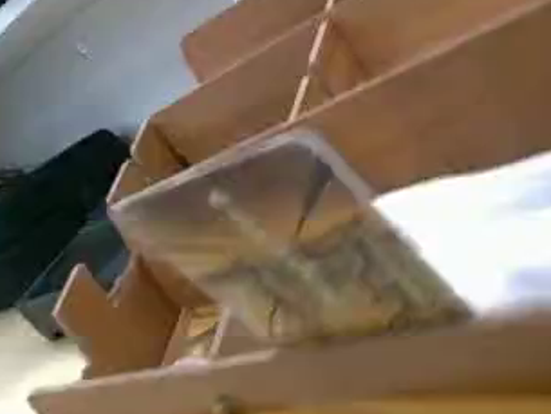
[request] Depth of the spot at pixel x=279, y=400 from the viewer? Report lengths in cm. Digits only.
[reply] 18.5
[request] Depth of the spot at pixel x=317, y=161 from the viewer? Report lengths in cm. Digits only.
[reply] 12.4
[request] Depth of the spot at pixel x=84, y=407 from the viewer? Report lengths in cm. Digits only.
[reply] 24.5
